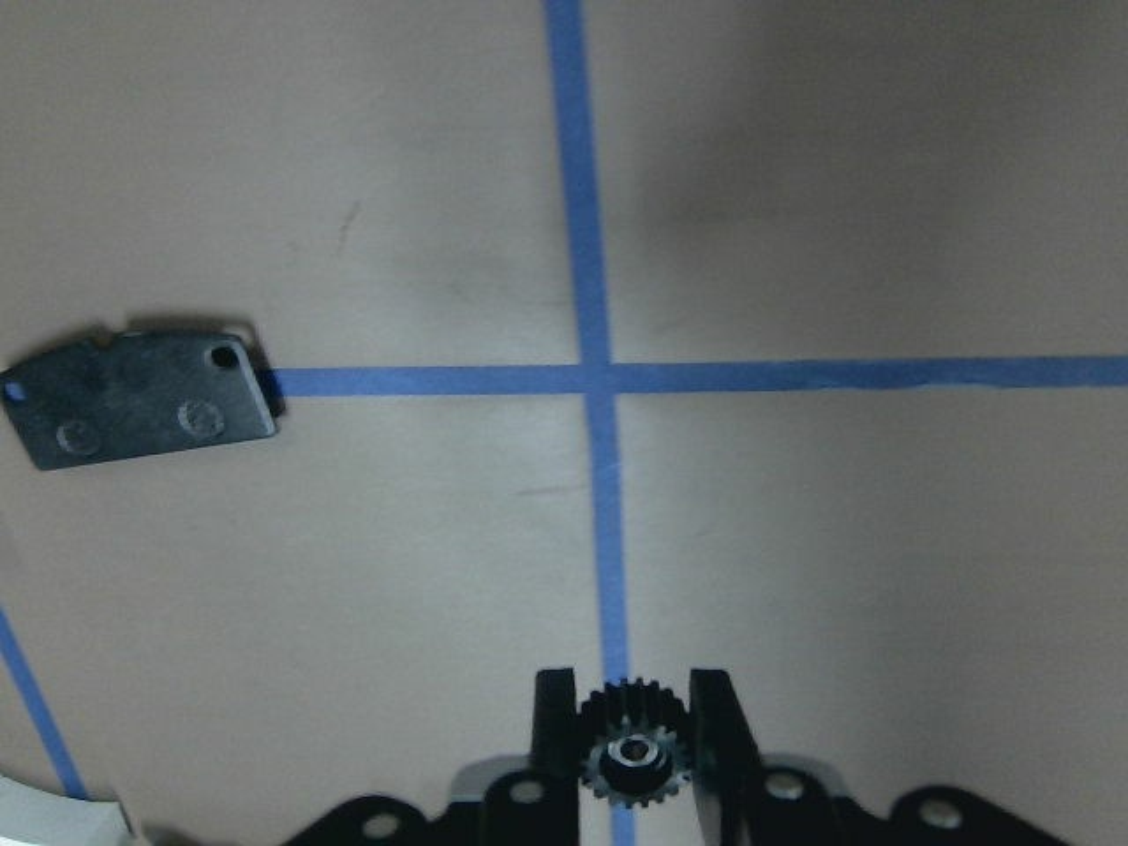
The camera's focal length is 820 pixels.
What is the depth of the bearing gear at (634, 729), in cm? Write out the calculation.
True size ~ 2.1 cm
Edges: (633, 682), (637, 802)
Size in pixels = sqrt((637 - 633)**2 + (802 - 682)**2) = 120 px
Depth = focal length * true size / size in pixels = 820 * 2.1 / 120 = 14.3 cm
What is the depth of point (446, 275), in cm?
24.5
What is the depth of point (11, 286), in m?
0.255
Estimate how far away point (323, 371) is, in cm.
26.1
